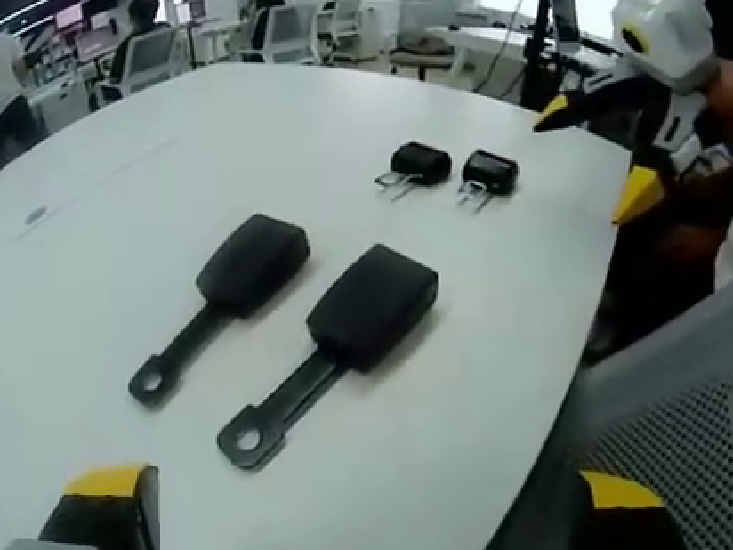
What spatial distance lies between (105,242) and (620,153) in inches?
27.36

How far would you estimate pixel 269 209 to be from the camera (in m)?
0.324

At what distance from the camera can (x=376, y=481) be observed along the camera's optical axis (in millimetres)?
161

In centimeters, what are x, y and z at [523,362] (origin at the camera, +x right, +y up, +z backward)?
(9.6, -5.2, -21.3)

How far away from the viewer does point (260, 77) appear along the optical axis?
2.292 ft

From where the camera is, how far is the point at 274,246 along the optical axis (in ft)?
0.804

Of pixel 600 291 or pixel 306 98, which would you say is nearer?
pixel 600 291

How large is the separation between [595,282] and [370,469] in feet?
0.746

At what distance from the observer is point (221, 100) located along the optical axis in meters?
0.583

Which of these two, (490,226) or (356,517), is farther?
(490,226)

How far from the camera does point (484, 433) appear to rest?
0.592ft

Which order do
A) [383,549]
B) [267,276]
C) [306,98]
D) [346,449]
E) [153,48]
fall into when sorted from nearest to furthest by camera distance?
[383,549], [346,449], [267,276], [306,98], [153,48]

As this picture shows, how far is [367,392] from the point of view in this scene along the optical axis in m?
0.199

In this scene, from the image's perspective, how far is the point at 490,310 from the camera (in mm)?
243

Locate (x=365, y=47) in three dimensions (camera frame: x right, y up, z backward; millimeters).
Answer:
(0, 2177, -3150)

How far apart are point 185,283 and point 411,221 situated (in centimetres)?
18.7

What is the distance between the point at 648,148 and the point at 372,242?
9.44 inches

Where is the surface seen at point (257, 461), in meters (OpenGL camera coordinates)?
(-0.053, -0.090, -0.163)

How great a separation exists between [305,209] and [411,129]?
0.734 ft

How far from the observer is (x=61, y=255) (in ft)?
0.899

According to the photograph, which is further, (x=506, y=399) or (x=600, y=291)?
(x=600, y=291)

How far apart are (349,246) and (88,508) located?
247mm

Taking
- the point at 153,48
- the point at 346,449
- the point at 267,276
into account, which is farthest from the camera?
the point at 153,48
